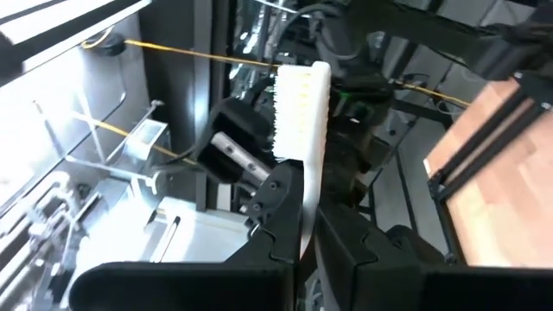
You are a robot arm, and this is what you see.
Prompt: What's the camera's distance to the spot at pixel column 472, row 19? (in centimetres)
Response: 229.0

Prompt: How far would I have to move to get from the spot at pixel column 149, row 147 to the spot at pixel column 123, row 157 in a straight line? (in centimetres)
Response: 33.1

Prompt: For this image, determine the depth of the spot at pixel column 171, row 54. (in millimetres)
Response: 3441

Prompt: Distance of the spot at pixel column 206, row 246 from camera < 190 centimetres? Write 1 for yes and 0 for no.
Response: 0

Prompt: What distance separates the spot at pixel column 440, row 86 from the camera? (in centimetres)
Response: 247.5

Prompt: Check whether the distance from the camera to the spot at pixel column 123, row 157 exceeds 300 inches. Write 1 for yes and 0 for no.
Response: 0

